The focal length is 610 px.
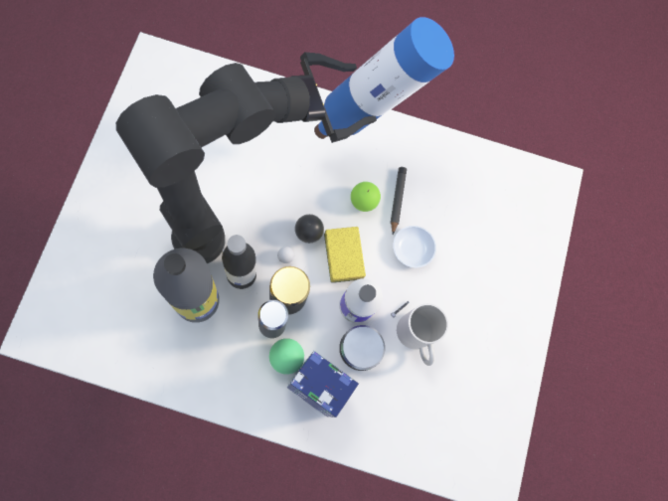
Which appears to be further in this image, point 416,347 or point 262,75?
point 262,75

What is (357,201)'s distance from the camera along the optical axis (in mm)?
1221

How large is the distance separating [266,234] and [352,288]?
23.1 centimetres

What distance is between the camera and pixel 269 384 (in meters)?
1.16

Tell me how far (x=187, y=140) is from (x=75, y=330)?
588 millimetres

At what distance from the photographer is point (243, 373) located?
45.48 inches

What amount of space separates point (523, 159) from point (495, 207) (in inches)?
5.14

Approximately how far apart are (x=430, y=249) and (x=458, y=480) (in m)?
0.45

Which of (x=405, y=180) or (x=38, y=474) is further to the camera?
(x=38, y=474)

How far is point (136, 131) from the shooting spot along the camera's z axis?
2.388 ft

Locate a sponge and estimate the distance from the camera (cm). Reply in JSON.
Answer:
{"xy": [344, 254], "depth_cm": 120.6}

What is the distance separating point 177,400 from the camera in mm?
1129

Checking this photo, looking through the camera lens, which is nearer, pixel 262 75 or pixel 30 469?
pixel 262 75

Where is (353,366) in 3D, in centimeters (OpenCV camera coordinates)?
(3.6, 21.8, 115.0)

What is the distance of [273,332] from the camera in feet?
3.56

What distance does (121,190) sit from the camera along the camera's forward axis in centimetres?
122.0

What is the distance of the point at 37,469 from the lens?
187.8cm

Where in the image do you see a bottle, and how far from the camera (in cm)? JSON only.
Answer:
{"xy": [361, 300], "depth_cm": 109.2}

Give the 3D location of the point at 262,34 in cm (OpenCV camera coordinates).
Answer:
(-27.7, -84.3, 236.2)

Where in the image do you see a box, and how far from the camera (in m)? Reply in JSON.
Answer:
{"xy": [323, 385], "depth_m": 0.998}
